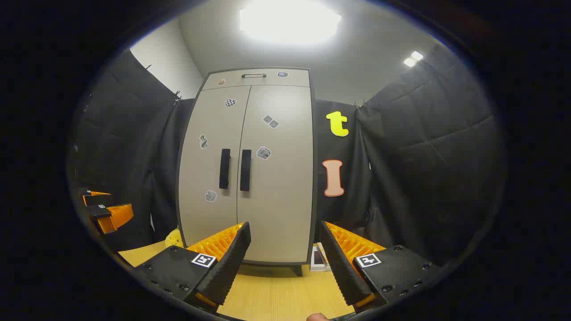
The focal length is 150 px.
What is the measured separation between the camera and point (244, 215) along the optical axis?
43.2 cm

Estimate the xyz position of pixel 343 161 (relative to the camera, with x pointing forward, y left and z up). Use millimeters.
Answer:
(1055, -449, 20)

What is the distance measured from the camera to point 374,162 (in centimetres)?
89.0

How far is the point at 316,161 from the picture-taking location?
1.523 feet

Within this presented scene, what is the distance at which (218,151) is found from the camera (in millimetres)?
461

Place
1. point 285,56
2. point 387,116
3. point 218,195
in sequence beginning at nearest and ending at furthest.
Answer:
point 218,195 → point 387,116 → point 285,56

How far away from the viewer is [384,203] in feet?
2.489

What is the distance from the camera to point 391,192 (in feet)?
2.343

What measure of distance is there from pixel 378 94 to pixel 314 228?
1109 mm

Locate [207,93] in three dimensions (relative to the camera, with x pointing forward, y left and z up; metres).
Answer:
(0.498, 0.355, 0.358)

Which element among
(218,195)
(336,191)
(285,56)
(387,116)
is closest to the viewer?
(218,195)

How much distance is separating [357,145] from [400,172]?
1.464 feet

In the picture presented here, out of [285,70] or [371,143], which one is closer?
[285,70]

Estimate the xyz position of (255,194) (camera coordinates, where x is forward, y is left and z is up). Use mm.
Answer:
(445, 99, -111)

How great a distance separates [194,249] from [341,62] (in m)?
2.253

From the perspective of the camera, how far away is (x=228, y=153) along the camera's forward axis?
0.426 metres

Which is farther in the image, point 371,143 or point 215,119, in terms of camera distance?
point 371,143

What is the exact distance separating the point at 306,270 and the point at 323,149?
954 millimetres

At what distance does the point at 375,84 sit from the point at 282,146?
221.4 centimetres

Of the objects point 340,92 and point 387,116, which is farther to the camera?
point 340,92

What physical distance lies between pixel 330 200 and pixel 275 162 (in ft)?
2.448

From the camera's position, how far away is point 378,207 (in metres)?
0.811

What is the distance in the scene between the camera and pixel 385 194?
29.85 inches
